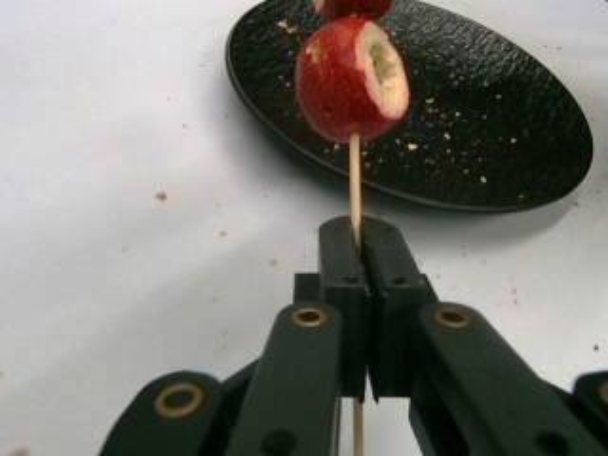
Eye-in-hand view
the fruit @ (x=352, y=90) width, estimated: 2.3 cm
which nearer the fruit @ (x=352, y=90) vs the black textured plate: the fruit
